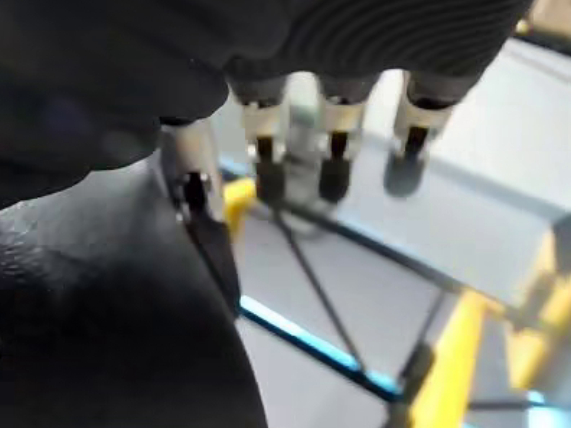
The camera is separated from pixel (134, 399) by 8.1 centimetres.
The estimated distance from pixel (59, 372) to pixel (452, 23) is 9.4 centimetres.
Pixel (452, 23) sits 7.8 centimetres from the camera.
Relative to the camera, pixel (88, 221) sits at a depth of 9.4 centimetres.
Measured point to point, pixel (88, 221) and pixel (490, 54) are 9.2 centimetres apart.
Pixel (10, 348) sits 7.7 centimetres from the camera.
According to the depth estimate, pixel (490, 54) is 9.5 centimetres from the camera.
